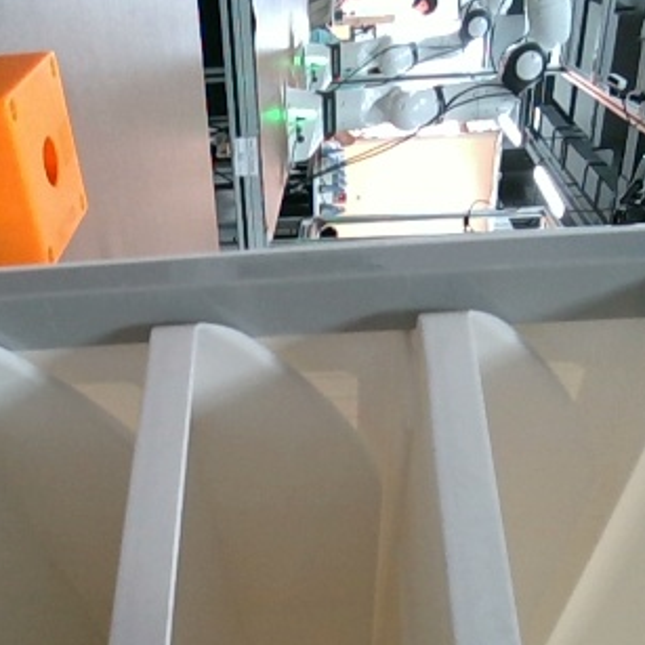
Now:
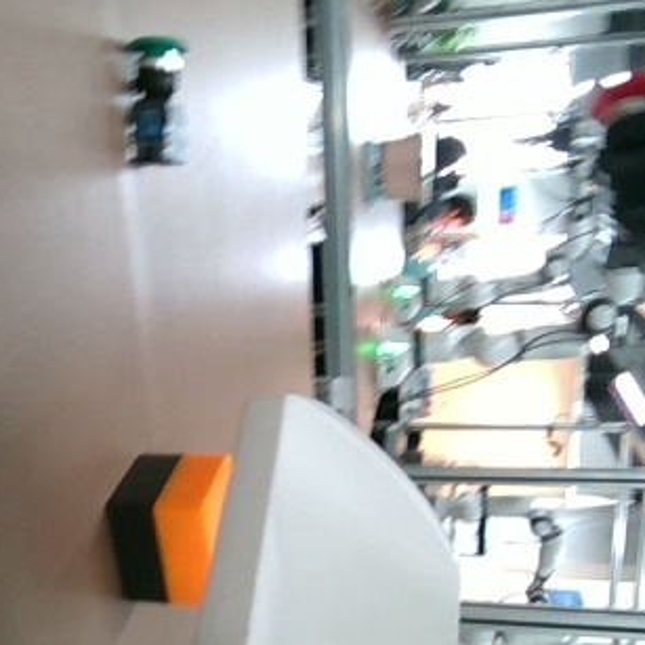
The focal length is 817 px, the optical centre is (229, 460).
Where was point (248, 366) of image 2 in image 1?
[111, 39]
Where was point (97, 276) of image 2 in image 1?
out of view
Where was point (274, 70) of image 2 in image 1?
out of view
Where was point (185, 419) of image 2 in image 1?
[8, 54]
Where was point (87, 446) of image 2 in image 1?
out of view
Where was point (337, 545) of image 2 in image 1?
out of view
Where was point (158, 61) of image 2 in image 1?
out of view
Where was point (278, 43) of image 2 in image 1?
out of view
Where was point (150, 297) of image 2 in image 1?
out of view
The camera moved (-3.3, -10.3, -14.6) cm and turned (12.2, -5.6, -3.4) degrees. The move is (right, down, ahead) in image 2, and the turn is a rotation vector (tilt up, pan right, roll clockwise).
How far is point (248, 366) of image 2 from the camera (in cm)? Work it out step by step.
Match in image 1: (111, 39)
Lens distortion: small
Corrected for the turn = (111, 39) rotated by (-12.2, 5.6, 3.4) degrees = (216, 239)
Parallax in y = 239 - 366 = -127 px
Pixels from centre = 239 - 460 = -221 px
Depth = (focal length * move down - pixels from centre * move ahead) / parallax = (817 * (-10.3) - (-221) * (-14.6)) / (-127) = (-8415.1 - 3226.6) / (-127) = -11641.7 / (-127) = 91.7 cm
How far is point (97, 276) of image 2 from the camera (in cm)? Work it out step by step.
Match in image 1: out of view, so can't triangulate
Depth by eye: about 49.2 cm
